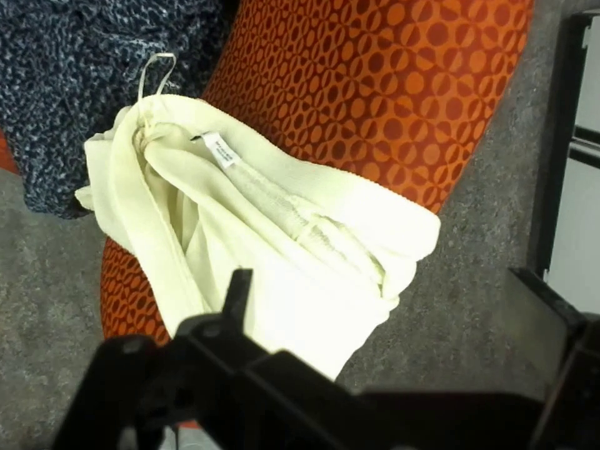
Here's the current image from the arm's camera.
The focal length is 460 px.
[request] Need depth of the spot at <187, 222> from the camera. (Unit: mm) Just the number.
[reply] 388
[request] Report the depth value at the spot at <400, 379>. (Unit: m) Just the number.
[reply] 1.711
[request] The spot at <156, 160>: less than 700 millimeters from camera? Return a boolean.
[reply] True
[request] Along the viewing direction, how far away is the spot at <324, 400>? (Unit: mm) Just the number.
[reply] 85
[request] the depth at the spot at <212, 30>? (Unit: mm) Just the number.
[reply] 539
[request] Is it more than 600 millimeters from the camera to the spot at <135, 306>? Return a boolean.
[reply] False
